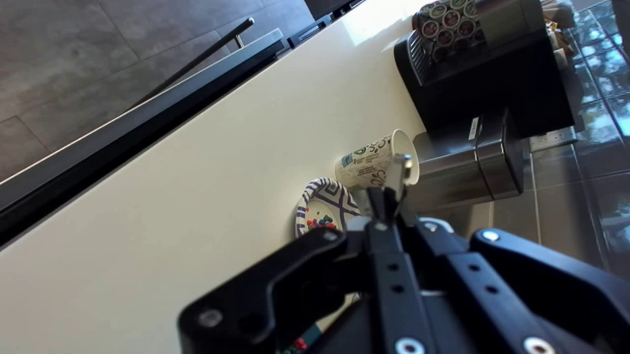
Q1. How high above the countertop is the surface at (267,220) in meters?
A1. 0.000

